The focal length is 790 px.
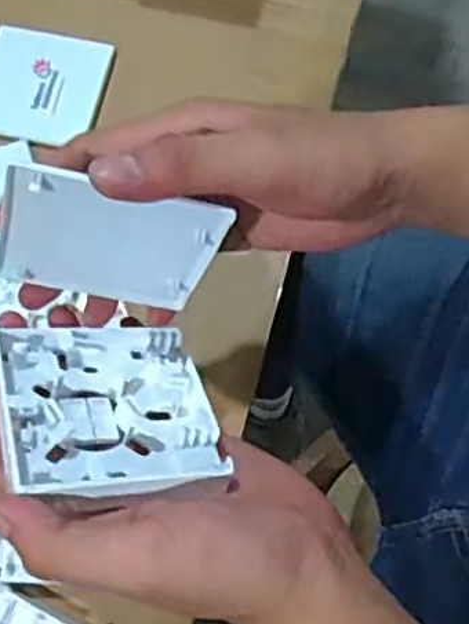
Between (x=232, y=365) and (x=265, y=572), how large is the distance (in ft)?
0.72

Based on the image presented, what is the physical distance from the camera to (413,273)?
47.5 cm

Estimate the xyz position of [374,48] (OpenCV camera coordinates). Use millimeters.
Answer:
(247, -465, 1374)

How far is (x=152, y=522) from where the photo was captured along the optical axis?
280 millimetres

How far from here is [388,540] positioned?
46.4 centimetres

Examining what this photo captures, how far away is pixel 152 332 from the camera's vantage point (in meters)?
0.37

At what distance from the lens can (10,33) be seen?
0.56 metres

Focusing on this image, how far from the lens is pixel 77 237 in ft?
1.08

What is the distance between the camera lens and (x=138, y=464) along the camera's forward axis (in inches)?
12.62

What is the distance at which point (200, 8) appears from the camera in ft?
1.86

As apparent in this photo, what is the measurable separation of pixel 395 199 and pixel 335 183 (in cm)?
4.1

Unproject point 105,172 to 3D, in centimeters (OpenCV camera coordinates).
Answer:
(-4.6, -5.0, 27.9)

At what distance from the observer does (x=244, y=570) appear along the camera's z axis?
281 mm

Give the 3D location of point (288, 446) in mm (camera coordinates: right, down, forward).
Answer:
(39, 98, 575)
